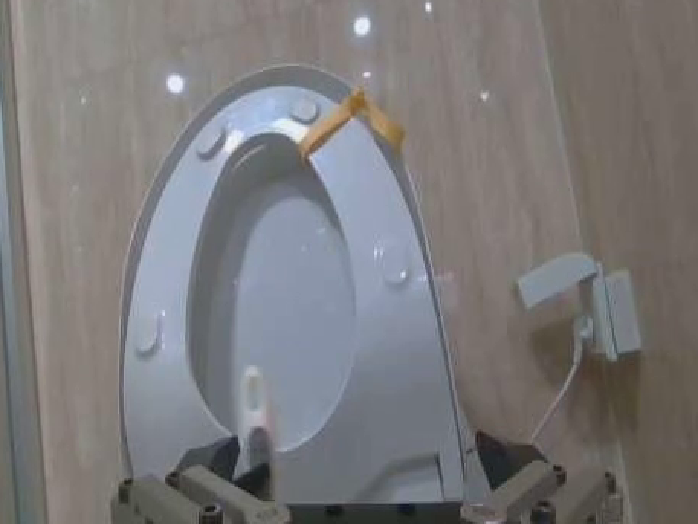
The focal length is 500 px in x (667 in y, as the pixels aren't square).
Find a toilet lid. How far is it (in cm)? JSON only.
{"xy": [280, 268], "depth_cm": 64.8}
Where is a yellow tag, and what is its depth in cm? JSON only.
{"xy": [358, 104], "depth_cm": 61.3}
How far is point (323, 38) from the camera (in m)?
0.939
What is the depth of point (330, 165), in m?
0.595
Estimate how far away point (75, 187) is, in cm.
98.1
